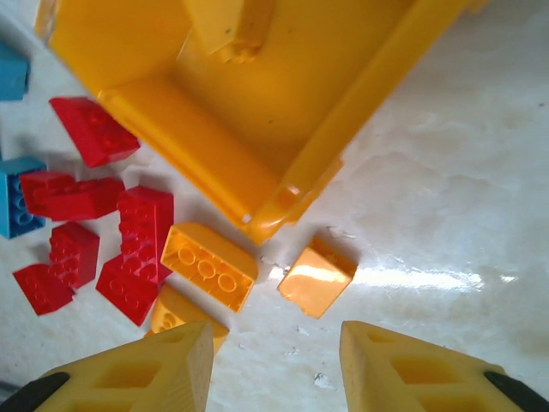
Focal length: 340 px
Operator: Along the image's horizontal, which way should someone push the orange lego at (204, 257) to move it toward the blue brick at (14, 64), left or right?
Robot: left
Operator: If the image were flipped so that left becomes right, which side of the blue brick at (14, 64) would the orange lego at (204, 257) be on, right or left?
Robot: left
